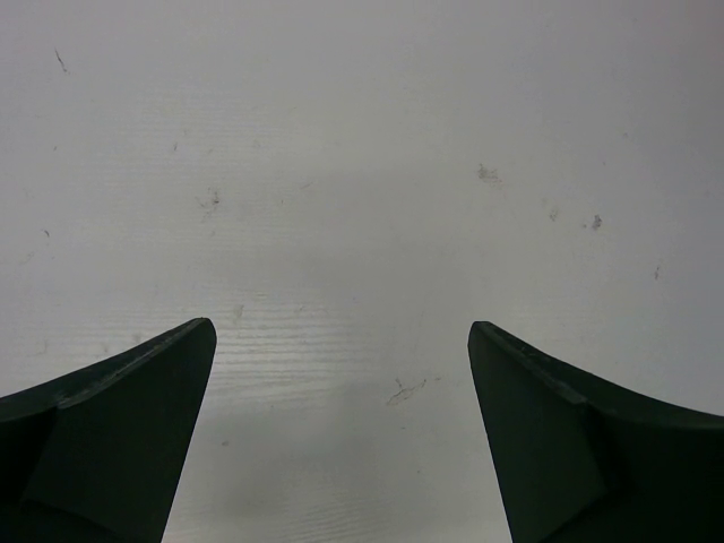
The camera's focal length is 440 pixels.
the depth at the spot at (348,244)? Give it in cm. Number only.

28.7

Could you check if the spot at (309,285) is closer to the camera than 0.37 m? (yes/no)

Yes

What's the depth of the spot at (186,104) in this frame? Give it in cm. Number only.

28.8

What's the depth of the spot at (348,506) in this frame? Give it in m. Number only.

0.247

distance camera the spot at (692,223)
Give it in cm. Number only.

35.5

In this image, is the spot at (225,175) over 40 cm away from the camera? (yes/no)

No

